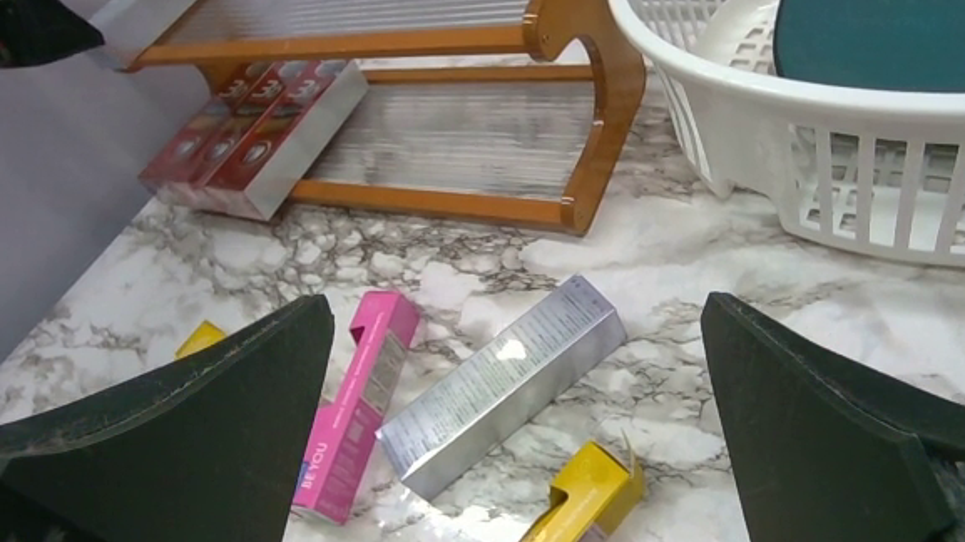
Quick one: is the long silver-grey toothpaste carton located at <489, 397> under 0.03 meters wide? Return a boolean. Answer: False
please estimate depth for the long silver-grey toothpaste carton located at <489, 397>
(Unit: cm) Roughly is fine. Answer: 41 centimeters
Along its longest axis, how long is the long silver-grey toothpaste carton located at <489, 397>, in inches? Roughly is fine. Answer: 7 inches
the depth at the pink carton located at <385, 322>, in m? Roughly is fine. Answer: 0.47 meters
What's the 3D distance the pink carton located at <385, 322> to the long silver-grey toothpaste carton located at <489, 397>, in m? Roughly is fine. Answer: 0.11 meters
